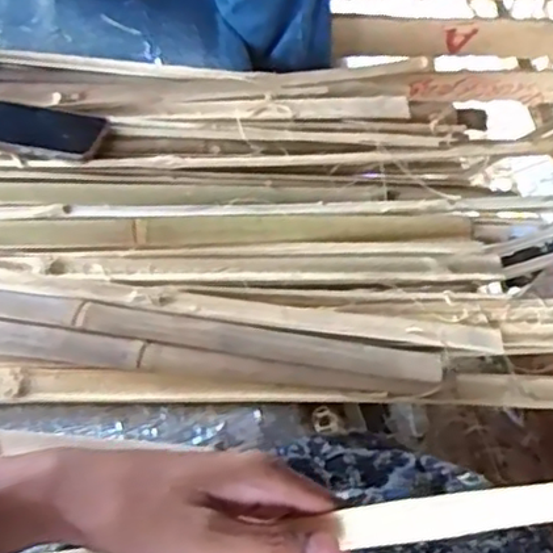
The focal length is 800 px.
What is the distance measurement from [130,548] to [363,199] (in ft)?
1.883

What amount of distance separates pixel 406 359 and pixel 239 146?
0.326 m

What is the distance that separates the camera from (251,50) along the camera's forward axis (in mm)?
1081

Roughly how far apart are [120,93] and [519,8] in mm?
587

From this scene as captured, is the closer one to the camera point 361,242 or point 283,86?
point 361,242

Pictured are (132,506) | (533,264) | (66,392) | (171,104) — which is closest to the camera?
(132,506)

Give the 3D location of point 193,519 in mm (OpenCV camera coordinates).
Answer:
(-39, 115, 387)

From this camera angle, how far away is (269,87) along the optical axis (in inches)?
39.07

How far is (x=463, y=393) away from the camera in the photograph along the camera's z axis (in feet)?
2.582

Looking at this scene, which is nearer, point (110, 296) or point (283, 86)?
point (110, 296)

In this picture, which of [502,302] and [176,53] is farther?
[176,53]

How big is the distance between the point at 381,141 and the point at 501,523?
622 millimetres

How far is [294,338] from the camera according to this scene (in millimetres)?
783

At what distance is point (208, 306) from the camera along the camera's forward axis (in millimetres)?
795

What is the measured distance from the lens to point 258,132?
3.091ft

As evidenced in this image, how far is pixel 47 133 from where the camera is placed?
0.909m

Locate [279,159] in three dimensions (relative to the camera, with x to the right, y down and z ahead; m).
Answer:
(0.003, -0.136, 0.921)

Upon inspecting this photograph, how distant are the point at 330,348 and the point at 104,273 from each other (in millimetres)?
239

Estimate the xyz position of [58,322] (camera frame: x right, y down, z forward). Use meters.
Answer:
(-0.207, 0.043, 0.777)

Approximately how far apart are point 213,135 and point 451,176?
28.7cm

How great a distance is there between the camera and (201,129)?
0.940m

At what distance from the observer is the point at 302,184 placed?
900mm

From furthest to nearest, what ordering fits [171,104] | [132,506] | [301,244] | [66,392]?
[171,104], [301,244], [66,392], [132,506]
